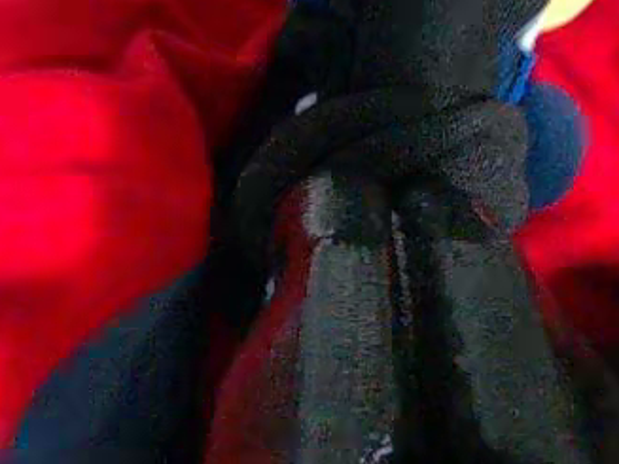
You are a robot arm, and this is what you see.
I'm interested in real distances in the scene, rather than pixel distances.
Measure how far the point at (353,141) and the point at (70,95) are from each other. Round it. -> Roughly 5 cm in a straight line.
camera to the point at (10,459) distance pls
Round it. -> It's roughly 10 cm from the lens.
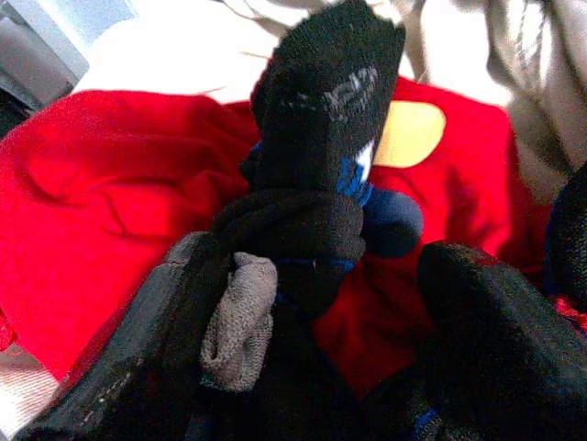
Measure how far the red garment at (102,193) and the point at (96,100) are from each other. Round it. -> Roughly 6 cm in a straight line.
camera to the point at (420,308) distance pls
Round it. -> It's roughly 11 cm from the lens.
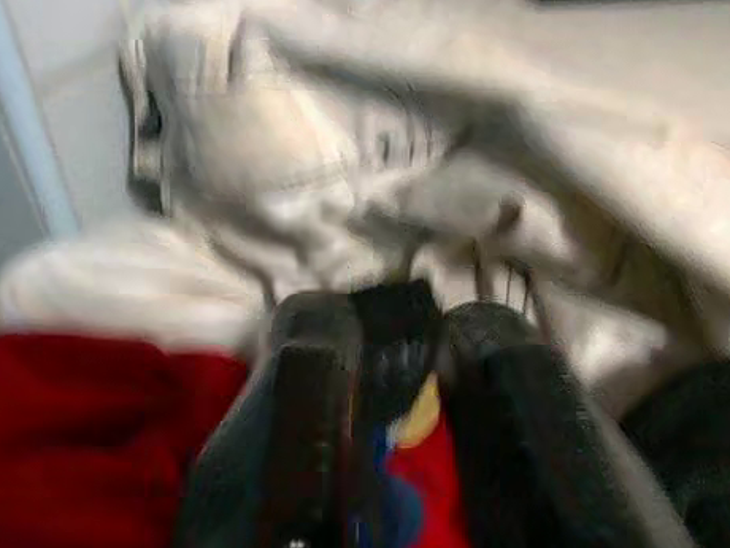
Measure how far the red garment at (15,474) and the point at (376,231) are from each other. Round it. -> Roughly 13 cm in a straight line.
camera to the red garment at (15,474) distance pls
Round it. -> It's roughly 15 cm from the lens.
